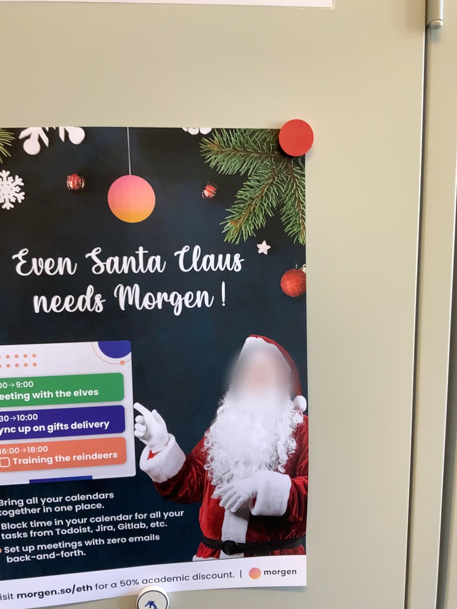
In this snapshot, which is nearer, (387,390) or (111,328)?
(111,328)

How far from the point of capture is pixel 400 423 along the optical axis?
0.48 meters

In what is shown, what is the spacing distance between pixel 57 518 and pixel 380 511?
0.30m

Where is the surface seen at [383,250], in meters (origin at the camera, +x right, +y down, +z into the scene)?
(0.14, -0.04, 0.46)

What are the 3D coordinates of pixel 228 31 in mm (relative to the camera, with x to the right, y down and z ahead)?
(1, -219, 419)

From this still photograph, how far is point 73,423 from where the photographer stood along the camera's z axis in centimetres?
43

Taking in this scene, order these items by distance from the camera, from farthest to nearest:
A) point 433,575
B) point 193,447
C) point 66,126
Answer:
point 433,575, point 193,447, point 66,126

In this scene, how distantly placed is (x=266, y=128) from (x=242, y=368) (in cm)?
21

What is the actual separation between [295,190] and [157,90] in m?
0.14

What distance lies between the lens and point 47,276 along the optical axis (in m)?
0.43

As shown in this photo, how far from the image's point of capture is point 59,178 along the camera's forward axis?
419 millimetres

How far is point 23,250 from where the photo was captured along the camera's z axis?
1.38 feet

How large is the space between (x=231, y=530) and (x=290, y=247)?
27 centimetres

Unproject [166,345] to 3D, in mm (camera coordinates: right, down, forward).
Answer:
(-52, 40, 437)

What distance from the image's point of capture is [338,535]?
49 cm

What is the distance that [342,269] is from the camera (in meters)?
0.46

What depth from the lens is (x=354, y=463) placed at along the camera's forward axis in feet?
1.59

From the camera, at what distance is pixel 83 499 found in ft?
1.48

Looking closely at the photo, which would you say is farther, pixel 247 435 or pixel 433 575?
pixel 433 575

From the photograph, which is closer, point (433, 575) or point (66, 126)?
point (66, 126)

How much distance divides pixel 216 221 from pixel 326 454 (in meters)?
0.24

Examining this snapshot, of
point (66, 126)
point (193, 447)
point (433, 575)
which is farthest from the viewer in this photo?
point (433, 575)

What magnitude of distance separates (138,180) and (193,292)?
0.10 m
